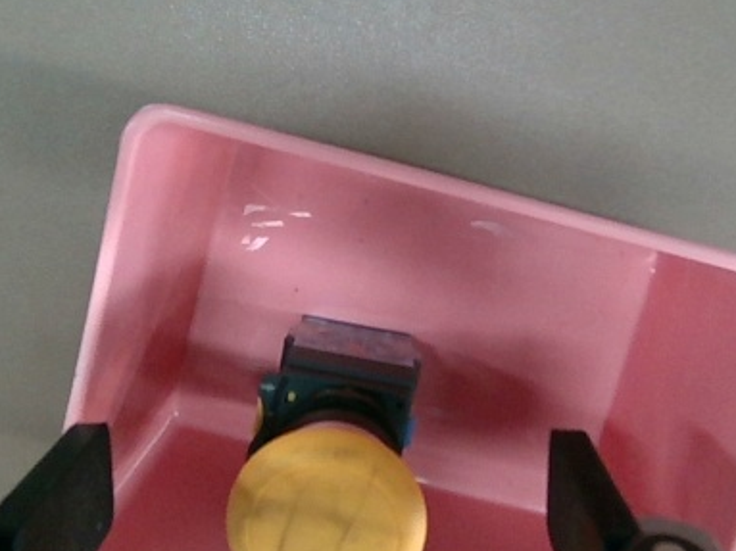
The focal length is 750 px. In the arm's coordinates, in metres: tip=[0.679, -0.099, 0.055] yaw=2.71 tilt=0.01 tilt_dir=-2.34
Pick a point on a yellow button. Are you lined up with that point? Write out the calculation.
Yellow button: pixel (327, 511)
Going straight down, the gripper lands at: (336, 448)
Offset right in the picture ≈ 0.000 m
Offset up in the picture ≈ -0.001 m
Picture right, in the arm's axes = (cos(yaw), sin(yaw)) = (cos(2.71), sin(2.71)) = (-0.908, 0.418)
Picture up, in the arm's axes = (-sin(yaw), cos(yaw)) = (-0.418, -0.908)
Move = offset right × picture right + offset up × picture up = 0.000 × (-0.908, 0.418) + (-0.001) × (-0.418, -0.908) = (0.000, 0.001) m
New position = tip + move = (0.679, -0.099) + (0.000, 0.001) = (0.679, -0.098) m
Distance to move = √(0.000² + 0.001²) = 0.001 m
Lined up (within 0.02 m)? 0.001 < 0.02, so yes
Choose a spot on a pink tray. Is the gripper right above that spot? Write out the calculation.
Pink tray: pixel (554, 317)
Going straight down, the gripper lands at: (336, 448)
Offset right in the picture ≈ 0.062 m
Offset up in the picture ≈ 0.012 m
Picture right, in the arm's axes = (cos(yaw), sin(yaw)) = (cos(2.71), sin(2.71)) = (-0.908, 0.418)
Picture up, in the arm's axes = (-sin(yaw), cos(yaw)) = (-0.418, -0.908)
Move = offset right × picture right + offset up × picture up = 0.062 × (-0.908, 0.418) + 0.012 × (-0.418, -0.908) = (-0.061, 0.015) m
New position = tip + move = (0.679, -0.099) + (-0.061, 0.015) = (0.618, -0.084) m
Distance to move = √((-0.061)² + 0.015²) = 0.063 m
Lined up (within 0.02 m)? 0.063 ≥ 0.02, so no
